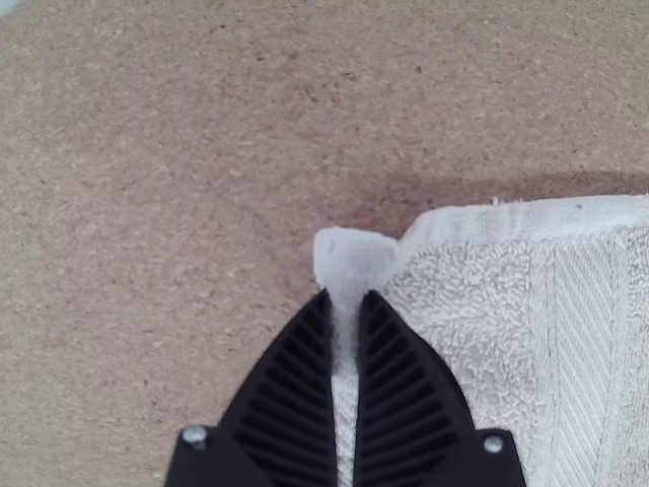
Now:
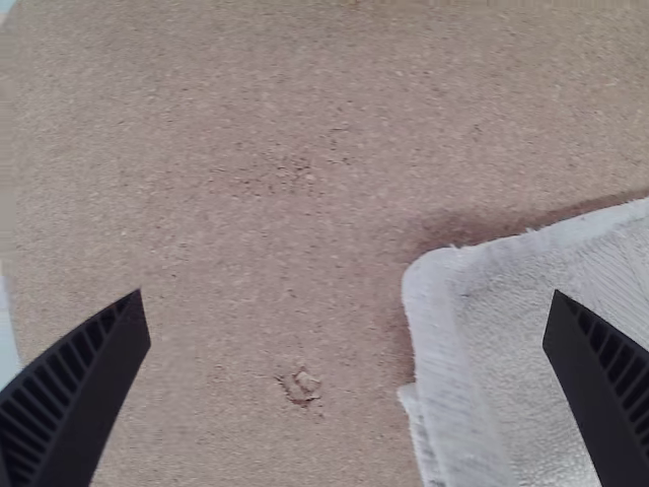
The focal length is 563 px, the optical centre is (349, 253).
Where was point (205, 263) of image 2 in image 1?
out of view
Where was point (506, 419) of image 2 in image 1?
out of view
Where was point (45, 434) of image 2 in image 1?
on the gripper
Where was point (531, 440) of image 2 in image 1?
out of view
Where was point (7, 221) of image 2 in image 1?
out of view
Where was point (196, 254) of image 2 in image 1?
out of view
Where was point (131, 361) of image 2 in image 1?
on the gripper
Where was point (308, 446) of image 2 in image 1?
out of view
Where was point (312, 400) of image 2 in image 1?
out of view
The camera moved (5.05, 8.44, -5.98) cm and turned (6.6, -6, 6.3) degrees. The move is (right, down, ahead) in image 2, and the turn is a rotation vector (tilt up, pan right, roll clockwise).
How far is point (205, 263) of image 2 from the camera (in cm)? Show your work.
Match in image 1: out of view, so can't triangulate
Depth ≈ 18.3 cm
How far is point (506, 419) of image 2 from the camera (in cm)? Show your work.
Match in image 1: out of view, so can't triangulate
Depth ≈ 18.1 cm
